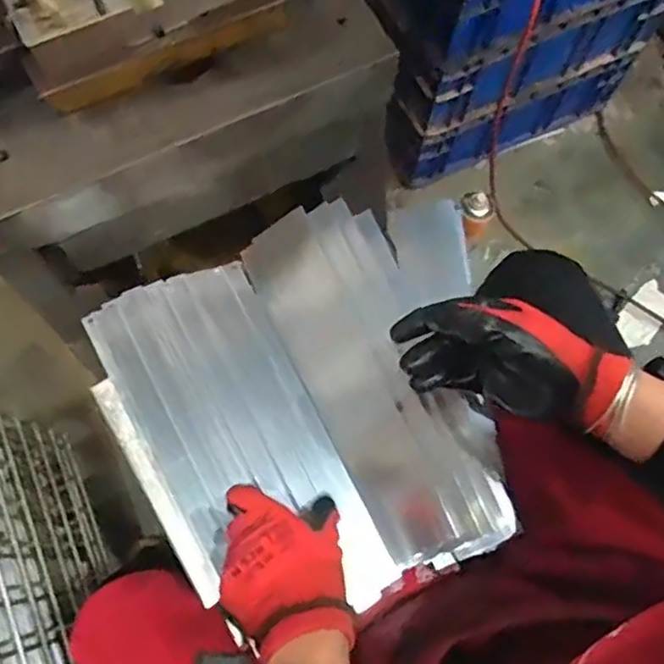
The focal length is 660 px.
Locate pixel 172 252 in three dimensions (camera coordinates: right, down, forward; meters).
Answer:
(-0.267, -0.132, 1.098)

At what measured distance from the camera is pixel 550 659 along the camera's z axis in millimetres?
403

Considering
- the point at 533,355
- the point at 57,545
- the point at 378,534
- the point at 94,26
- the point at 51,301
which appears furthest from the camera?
the point at 57,545

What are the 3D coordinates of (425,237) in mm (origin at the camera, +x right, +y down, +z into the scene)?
(90, -91, 631)

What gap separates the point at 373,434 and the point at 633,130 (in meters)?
1.13

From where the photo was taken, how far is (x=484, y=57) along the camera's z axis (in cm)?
99.7

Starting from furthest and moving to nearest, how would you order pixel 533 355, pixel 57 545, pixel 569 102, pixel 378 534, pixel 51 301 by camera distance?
pixel 569 102 → pixel 57 545 → pixel 51 301 → pixel 378 534 → pixel 533 355

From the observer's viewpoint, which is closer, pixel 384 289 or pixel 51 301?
pixel 384 289

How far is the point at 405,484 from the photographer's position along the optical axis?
56.6 centimetres

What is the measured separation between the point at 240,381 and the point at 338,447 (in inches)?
4.22

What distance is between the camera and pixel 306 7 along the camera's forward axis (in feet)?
1.89

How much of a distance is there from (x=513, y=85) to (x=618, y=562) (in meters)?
0.95

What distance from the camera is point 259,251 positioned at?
0.65m

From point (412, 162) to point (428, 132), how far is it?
0.10m

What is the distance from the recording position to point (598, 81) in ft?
4.18

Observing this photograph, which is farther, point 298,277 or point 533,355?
point 298,277

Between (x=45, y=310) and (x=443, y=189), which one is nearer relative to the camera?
(x=45, y=310)

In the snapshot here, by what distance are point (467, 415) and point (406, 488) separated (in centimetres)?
8.8

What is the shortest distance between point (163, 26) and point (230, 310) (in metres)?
0.25

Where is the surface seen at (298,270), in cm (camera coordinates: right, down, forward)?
(-3.2, -5.8, 62.5)

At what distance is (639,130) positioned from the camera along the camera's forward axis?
4.549ft

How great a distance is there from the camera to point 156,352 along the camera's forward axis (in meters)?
0.60

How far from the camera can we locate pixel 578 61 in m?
1.18
